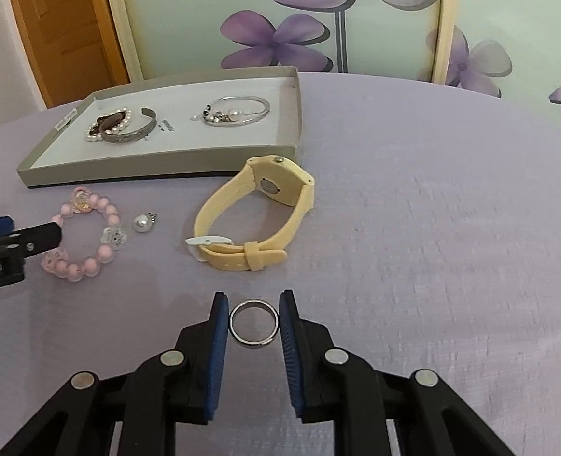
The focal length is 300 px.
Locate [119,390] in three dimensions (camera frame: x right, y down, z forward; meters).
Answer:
(-0.043, 0.045, 0.064)

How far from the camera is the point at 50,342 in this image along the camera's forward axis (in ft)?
0.438

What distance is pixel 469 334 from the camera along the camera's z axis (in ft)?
0.445

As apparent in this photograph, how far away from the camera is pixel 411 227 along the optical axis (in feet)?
0.619

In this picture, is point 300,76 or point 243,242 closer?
point 243,242

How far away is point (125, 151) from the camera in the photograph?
266 millimetres

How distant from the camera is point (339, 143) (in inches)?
10.12

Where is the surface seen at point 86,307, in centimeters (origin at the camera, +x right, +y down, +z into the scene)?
(-12.0, 5.1, 15.2)

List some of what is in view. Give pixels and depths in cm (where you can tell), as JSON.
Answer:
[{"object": "tray", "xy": [159, 170], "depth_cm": 22.3}, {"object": "silver ring", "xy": [254, 319]}]

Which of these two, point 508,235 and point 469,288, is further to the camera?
point 508,235

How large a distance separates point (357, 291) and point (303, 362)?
89mm

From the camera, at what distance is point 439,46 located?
579mm

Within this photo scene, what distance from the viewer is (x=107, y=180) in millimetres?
236

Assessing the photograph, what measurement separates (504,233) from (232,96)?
1.021 feet

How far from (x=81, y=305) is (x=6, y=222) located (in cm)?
12.4

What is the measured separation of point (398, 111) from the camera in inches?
11.96

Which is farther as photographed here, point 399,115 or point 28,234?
point 399,115

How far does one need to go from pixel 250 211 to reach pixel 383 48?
67.1 centimetres
